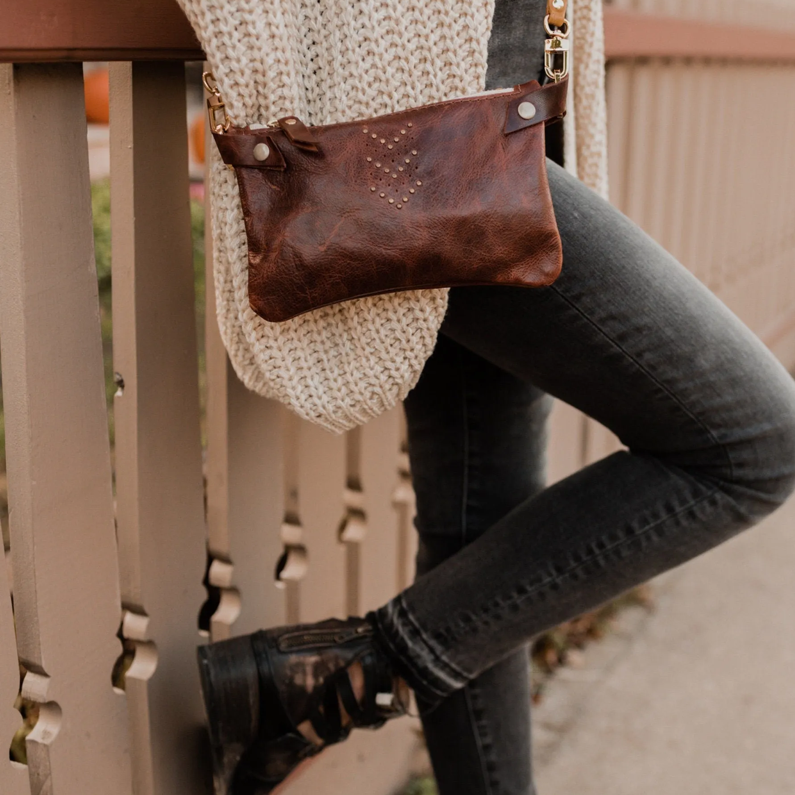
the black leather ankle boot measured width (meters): 0.12
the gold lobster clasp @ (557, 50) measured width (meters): 0.02
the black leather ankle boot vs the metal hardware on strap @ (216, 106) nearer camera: metal hardware on strap
